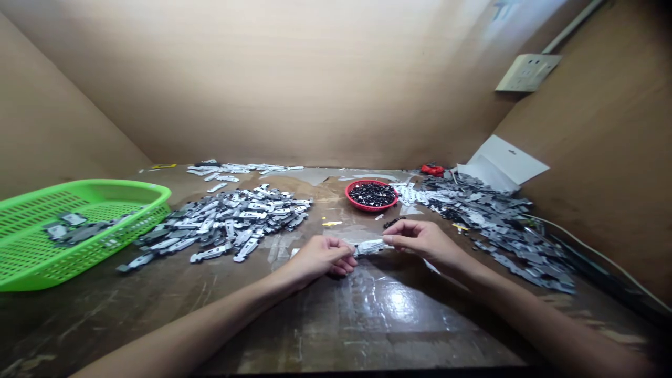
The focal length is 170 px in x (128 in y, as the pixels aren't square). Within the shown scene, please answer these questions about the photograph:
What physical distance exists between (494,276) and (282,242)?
13.62 inches

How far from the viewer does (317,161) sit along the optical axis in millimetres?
624

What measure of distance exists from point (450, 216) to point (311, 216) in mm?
362

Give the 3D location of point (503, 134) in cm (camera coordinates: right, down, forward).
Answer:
(50.4, -21.8, 50.8)

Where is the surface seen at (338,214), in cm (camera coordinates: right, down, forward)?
(-0.4, 9.1, 42.5)

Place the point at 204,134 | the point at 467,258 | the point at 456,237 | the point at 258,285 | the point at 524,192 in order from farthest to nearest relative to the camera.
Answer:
the point at 204,134 → the point at 524,192 → the point at 456,237 → the point at 467,258 → the point at 258,285

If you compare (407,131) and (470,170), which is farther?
(470,170)

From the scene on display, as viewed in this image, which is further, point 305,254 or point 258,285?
point 305,254

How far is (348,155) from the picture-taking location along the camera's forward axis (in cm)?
60.7

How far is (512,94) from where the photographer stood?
45.6 centimetres

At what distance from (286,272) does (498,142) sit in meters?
0.73

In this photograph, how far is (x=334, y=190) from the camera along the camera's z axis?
0.52 metres

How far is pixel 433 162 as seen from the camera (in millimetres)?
621

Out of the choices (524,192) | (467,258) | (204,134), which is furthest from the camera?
(204,134)

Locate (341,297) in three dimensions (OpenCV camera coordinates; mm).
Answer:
(3, 229, 259)

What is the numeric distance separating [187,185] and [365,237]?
57.0 cm

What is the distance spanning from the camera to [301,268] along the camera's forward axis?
226mm

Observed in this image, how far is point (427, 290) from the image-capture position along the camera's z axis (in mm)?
278

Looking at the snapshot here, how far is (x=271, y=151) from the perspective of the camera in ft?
1.92

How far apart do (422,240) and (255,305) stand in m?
0.25

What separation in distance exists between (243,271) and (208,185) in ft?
1.25

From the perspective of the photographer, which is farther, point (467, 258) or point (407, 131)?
point (407, 131)

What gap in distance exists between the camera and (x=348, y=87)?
42.4cm
